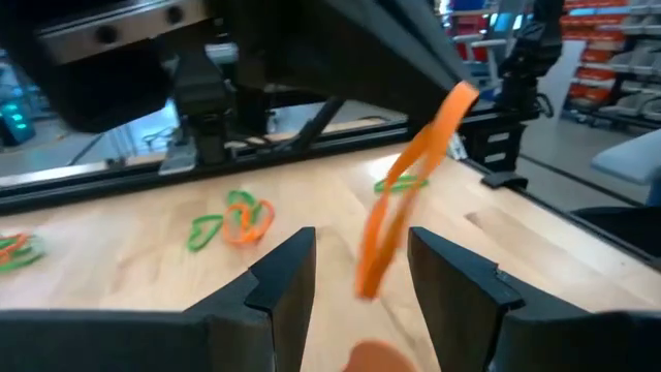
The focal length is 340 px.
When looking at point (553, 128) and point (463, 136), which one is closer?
point (463, 136)

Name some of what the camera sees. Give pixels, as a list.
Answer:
- hanging band [402, 196]

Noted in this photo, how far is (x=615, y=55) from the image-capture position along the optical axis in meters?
2.803

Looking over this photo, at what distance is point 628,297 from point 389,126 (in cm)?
44.4

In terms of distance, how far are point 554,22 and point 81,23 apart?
2.337 feet

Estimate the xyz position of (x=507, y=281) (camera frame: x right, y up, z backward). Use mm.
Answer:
(36, -19, -69)

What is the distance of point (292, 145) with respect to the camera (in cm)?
56.0

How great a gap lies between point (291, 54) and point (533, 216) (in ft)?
1.162

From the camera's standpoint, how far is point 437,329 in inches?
3.34

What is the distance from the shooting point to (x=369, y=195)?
1.440ft

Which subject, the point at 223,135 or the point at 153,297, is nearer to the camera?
the point at 153,297

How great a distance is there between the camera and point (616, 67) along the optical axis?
2.754m

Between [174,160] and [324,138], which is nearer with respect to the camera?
[174,160]

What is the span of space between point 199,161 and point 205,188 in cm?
5.9

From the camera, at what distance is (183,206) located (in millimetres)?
449

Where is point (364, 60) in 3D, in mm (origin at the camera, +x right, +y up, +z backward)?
(9, 39, -102)

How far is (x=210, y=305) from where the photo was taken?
0.190 feet

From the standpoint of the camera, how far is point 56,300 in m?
0.304
